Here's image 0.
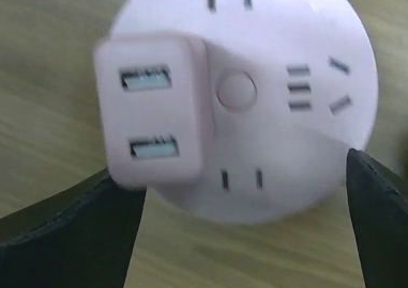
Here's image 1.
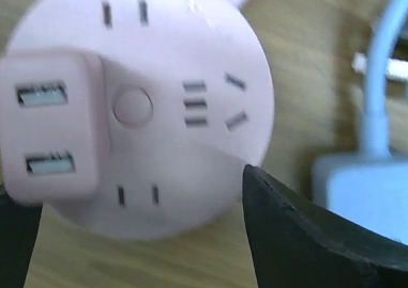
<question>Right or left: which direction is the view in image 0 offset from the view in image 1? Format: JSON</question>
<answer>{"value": "left"}</answer>
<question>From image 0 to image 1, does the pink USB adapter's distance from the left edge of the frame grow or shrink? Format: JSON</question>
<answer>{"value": "shrink"}</answer>
